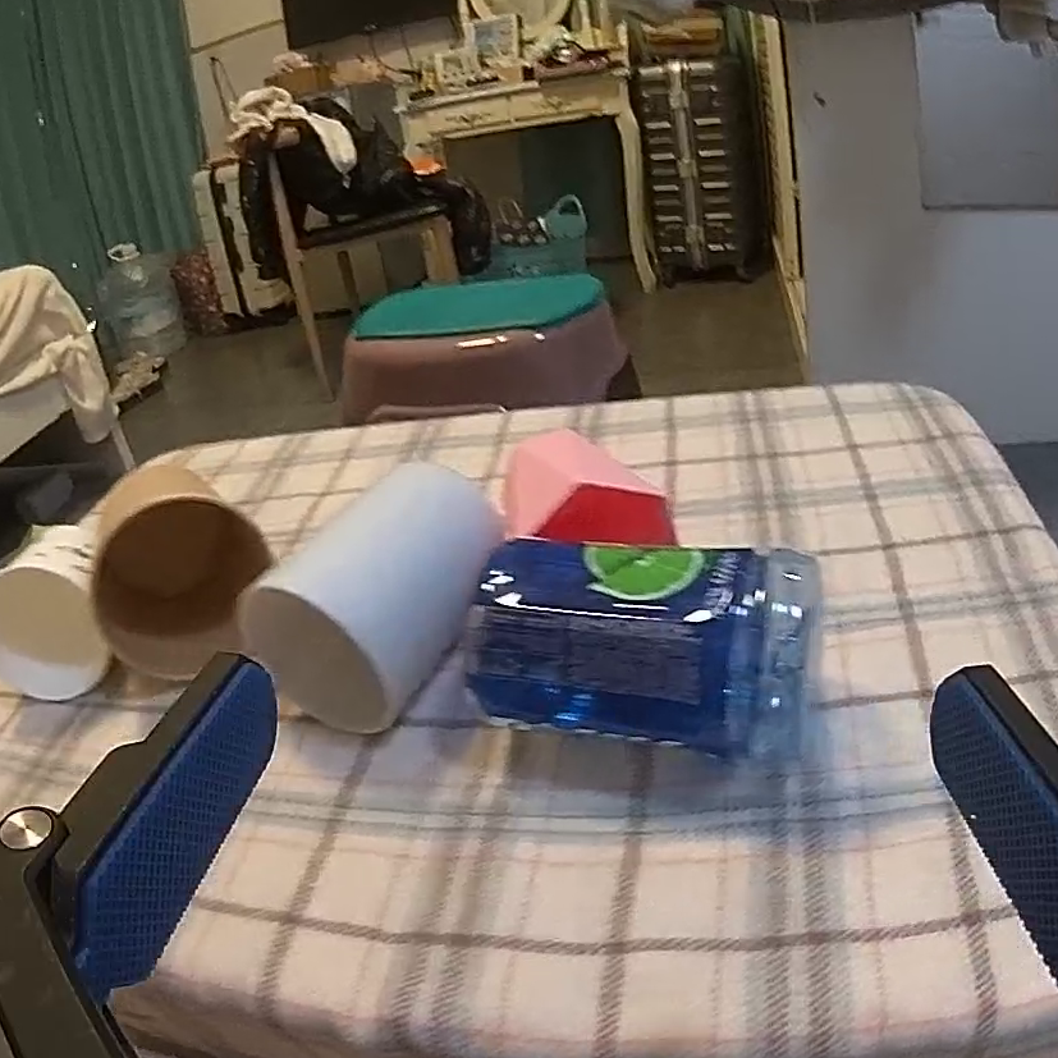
After swapping the positions of the blue-label cup at column 639, row 645 and the brown cup at column 178, row 576 in an editor, which side of the blue-label cup at column 639, row 645 is the brown cup at column 178, row 576 on, left or right?
Answer: Right.
If the camera faces along -z, as in OpenGL, which would have the larger z coordinate, the blue-label cup at column 639, row 645 or the brown cup at column 178, row 576?
Answer: The blue-label cup.
Along the camera's left-right direction, which way would the brown cup at column 178, row 576 have to move to get farther from the white cup at column 365, row 614: left or right?
Answer: Left.
If you cut out the white cup at column 365, row 614 and the blue-label cup at column 639, row 645 and pasted them in a row reversing their left-to-right order, which would be leftmost, the white cup at column 365, row 614 or the blue-label cup at column 639, row 645?
Answer: The blue-label cup.
Would the brown cup at column 178, row 576 need a longer hook than the blue-label cup at column 639, row 645 to pull it in to the camera?
Answer: Yes.
